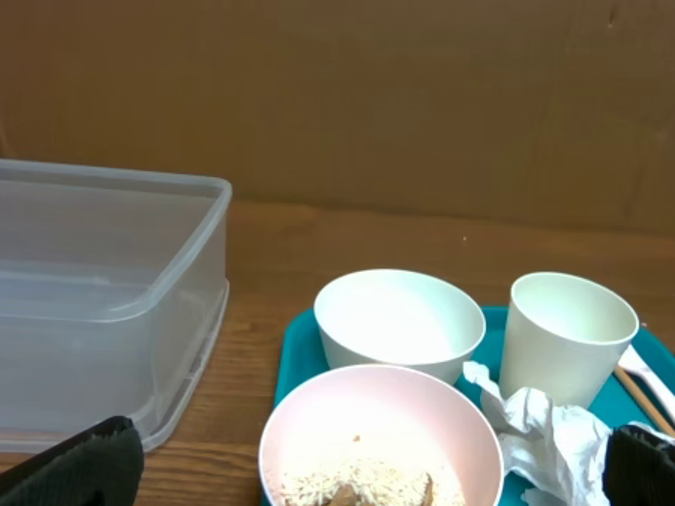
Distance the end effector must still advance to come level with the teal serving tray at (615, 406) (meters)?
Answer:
It's 0.197 meters.
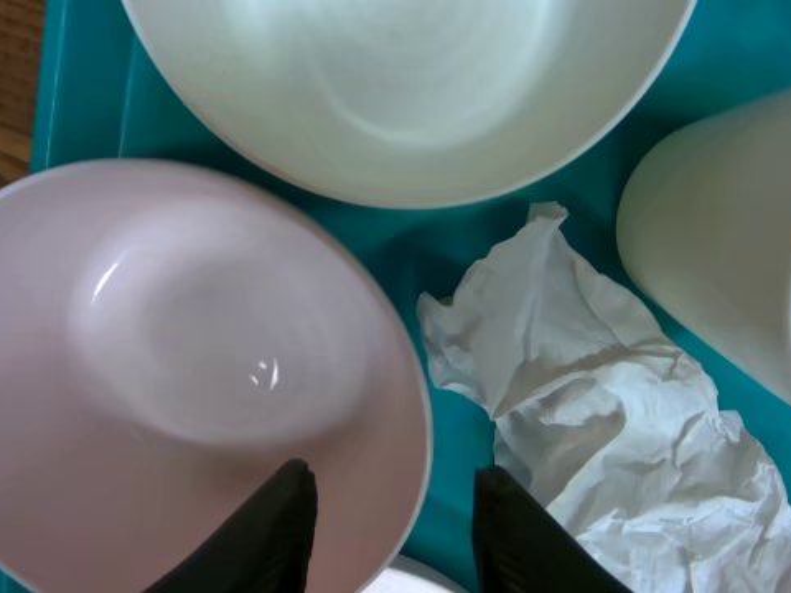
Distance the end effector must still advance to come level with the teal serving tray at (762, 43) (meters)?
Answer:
It's 0.103 meters.
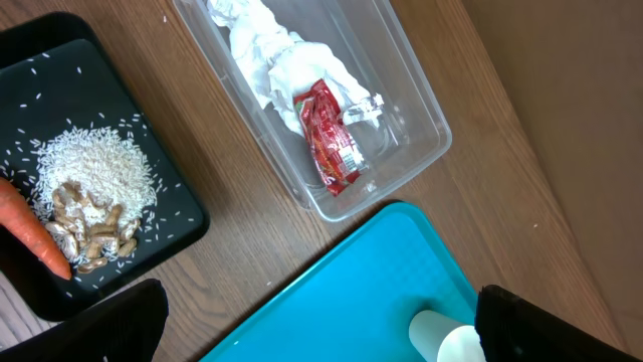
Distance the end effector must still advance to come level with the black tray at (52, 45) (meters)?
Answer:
It's 0.306 meters.
